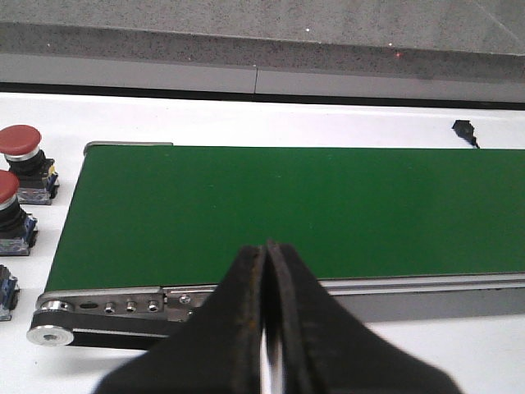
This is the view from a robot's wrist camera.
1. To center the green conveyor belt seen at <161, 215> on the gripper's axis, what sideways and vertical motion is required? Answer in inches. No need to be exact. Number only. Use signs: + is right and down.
-3, 3
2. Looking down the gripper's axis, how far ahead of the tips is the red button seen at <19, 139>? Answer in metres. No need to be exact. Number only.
0.26
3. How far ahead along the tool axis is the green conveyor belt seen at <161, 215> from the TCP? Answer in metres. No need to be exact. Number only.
0.20
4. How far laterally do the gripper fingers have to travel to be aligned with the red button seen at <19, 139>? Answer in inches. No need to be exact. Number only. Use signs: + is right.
-8
